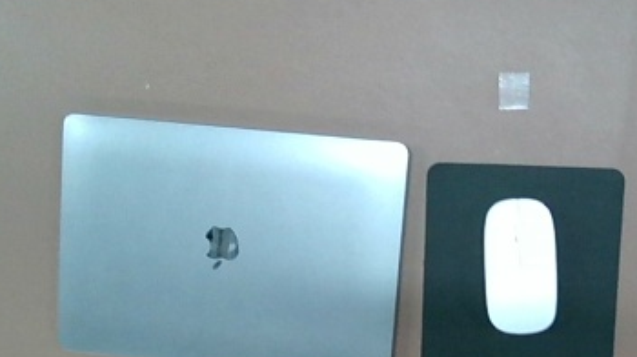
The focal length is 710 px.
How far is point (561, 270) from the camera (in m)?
0.59
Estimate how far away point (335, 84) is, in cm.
59.1
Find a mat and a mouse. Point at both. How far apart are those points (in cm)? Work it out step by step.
Mat: at (457, 345), depth ≈ 60.7 cm
Mouse: at (519, 266), depth ≈ 59.1 cm
Offset in the image plane ≈ 8.5 cm
Depth offset = 60.7 - 59.1 = 1.6 cm
Distance = sqrt(offset in the image plane^2 + depth offset^2) = sqrt(8.5^2 + 1.6^2) = 8.6 cm
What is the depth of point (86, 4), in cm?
60.3
